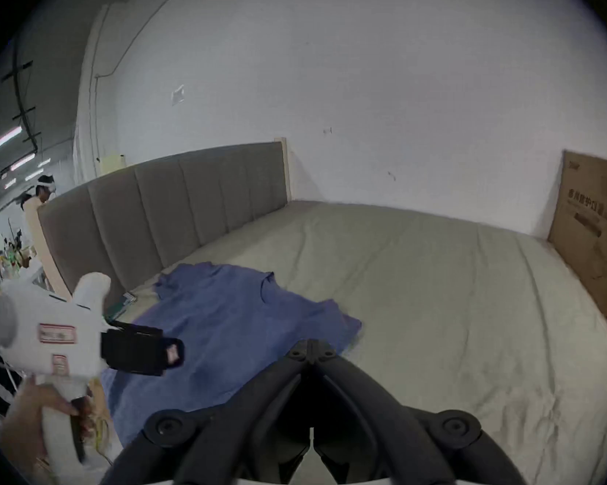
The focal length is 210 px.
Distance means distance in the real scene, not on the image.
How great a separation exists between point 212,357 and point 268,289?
0.629ft

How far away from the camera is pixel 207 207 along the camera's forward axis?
73.2 centimetres

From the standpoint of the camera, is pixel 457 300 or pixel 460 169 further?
pixel 460 169

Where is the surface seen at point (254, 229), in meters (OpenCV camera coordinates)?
(-0.195, -0.052, 0.825)

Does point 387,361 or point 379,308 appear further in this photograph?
point 379,308

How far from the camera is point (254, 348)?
315 mm

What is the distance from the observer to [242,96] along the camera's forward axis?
1.092 m

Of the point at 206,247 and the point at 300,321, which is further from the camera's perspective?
the point at 206,247

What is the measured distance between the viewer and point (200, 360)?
290 mm

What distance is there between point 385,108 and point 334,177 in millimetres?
447

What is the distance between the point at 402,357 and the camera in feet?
0.876

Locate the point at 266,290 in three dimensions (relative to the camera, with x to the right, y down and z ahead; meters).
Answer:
(-0.082, 0.105, 0.449)

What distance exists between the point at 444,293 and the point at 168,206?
32.32 inches

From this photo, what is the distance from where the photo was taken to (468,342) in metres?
0.259

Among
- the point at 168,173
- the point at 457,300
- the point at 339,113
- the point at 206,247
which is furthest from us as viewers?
the point at 339,113

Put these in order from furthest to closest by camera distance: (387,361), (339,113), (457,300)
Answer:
(339,113) > (457,300) > (387,361)

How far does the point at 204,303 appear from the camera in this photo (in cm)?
42.6

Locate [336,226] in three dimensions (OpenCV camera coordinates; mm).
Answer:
(123, -59, 778)

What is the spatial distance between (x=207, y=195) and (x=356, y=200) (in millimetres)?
727

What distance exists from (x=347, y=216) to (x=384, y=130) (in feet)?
1.517

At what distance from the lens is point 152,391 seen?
220mm

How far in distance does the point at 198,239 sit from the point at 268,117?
0.832m

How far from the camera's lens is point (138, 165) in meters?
0.478
